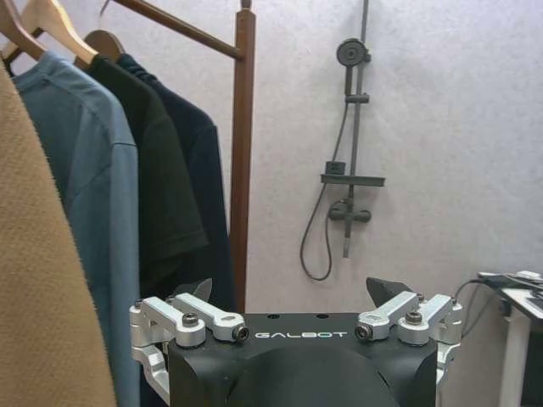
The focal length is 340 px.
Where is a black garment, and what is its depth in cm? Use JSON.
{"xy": [172, 232], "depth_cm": 37.7}
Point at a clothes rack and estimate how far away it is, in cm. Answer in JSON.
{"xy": [242, 52], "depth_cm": 80.7}
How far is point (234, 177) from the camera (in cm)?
83.9
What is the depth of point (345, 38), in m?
1.512
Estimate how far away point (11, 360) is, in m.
0.249
